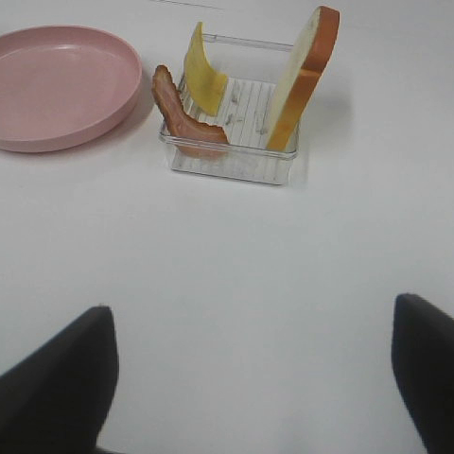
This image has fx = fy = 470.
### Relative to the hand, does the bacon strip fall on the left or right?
Left.

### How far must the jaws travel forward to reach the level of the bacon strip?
36.1 cm.

